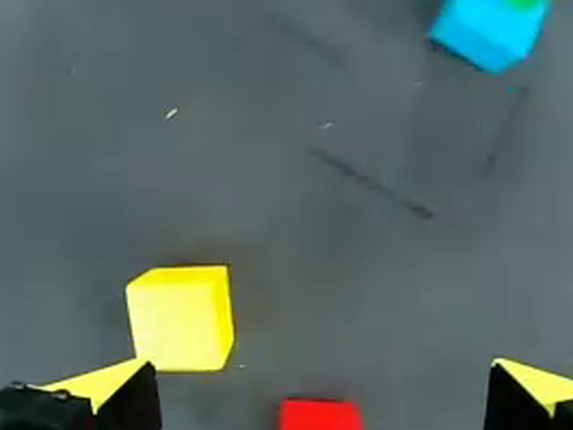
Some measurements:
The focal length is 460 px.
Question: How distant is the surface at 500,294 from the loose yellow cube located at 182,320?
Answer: approx 12.5cm

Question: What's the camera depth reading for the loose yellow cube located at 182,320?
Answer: 14.4cm, roughly.

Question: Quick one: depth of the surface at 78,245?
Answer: That's 17.4cm.

